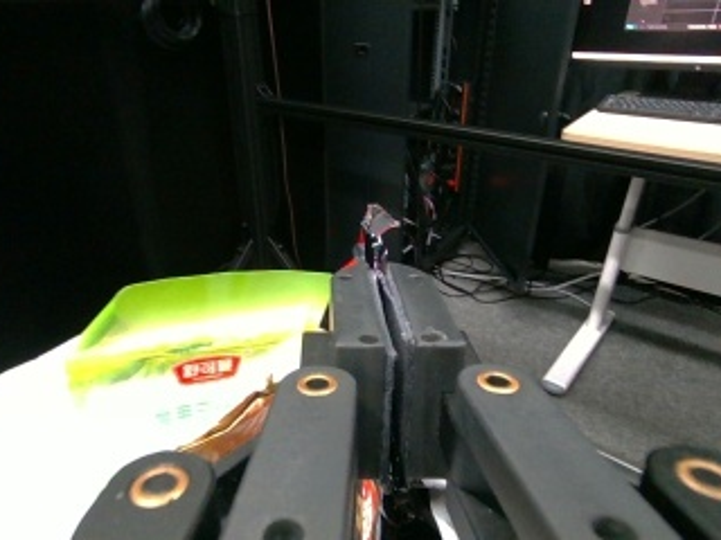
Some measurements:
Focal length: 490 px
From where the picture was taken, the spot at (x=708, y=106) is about 1.22 m away.
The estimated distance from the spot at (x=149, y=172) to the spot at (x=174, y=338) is 1.15 m.
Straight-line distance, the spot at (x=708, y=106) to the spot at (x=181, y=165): 1.36 m.
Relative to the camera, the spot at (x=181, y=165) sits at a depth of 1.37 m.
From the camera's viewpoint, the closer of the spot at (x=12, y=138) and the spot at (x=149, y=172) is the spot at (x=12, y=138).
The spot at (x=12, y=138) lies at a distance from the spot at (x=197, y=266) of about 0.62 m.
